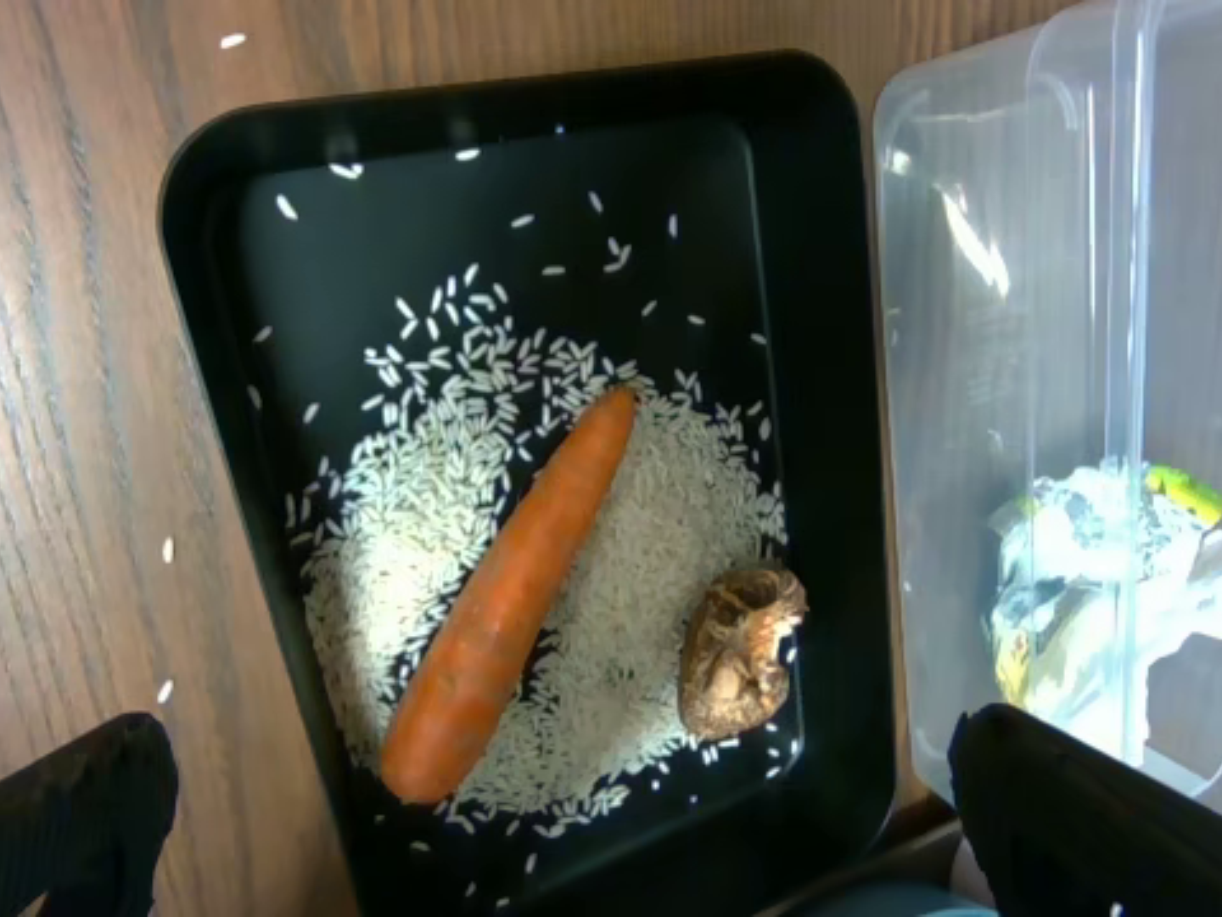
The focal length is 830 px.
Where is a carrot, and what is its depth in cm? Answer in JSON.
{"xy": [462, 689], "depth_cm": 23.3}
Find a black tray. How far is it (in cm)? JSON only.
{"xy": [716, 141], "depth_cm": 25.8}
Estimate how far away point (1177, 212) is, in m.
0.35
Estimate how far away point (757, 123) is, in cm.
25.6
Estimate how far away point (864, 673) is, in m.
0.29
